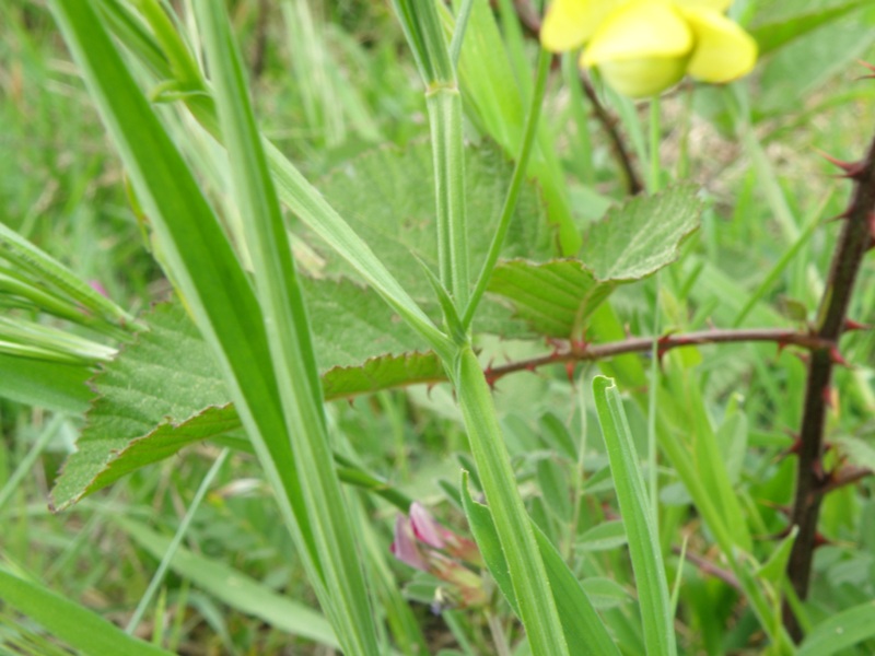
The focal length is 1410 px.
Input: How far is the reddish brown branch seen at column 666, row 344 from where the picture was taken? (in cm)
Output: 25.0
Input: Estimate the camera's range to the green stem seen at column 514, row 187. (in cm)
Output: 18.7
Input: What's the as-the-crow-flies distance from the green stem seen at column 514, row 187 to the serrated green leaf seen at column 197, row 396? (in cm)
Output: 7.2
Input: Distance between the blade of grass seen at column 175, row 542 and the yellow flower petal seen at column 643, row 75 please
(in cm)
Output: 13.3
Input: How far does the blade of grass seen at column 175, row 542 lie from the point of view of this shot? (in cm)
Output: 25.8
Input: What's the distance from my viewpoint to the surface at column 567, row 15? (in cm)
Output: 17.5
